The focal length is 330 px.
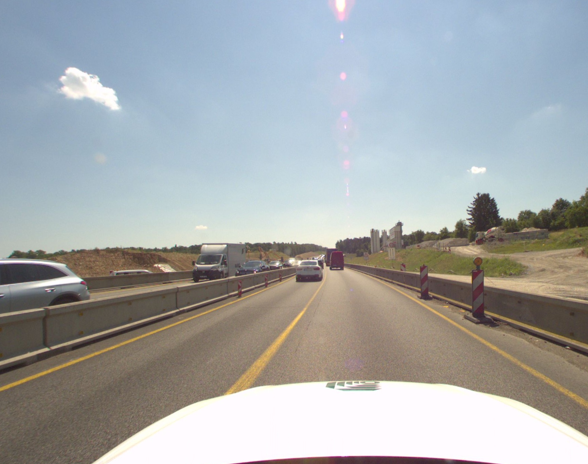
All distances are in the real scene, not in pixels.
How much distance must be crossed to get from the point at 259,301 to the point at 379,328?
257 inches

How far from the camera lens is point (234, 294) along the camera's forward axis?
563 inches

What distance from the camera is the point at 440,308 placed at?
29.5 ft

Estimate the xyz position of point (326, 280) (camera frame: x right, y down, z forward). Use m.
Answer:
(2.49, 3.47, 23.58)

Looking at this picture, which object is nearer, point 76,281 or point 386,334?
point 386,334

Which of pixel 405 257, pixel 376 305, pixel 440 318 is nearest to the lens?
pixel 440 318

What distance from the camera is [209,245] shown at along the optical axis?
28.1m

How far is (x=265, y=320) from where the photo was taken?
844cm

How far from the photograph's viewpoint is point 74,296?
8.49 meters

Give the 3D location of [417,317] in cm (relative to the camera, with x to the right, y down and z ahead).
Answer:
(313, 213, 780)

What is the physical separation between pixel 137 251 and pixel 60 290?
85419 mm

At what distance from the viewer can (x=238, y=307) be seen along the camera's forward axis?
11095 millimetres

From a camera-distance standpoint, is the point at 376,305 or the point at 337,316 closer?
the point at 337,316

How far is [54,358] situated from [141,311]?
248 centimetres

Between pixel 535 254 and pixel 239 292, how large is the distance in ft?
112

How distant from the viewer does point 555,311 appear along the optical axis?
504 cm

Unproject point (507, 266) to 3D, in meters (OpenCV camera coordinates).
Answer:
(18.94, 2.94, 26.34)

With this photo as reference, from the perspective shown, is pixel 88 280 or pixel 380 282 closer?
pixel 88 280

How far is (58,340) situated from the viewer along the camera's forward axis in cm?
618

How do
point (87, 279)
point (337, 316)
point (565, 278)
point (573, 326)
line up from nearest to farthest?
point (573, 326)
point (337, 316)
point (87, 279)
point (565, 278)

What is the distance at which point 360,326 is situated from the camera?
7032 mm

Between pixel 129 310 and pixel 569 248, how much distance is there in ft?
139

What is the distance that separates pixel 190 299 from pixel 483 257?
36.8 meters
